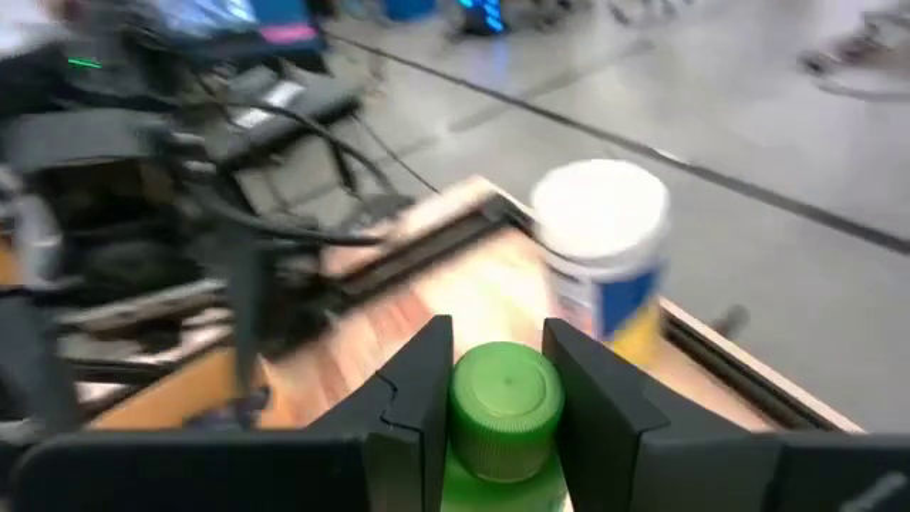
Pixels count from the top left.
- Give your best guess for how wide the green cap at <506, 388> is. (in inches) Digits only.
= 0.7
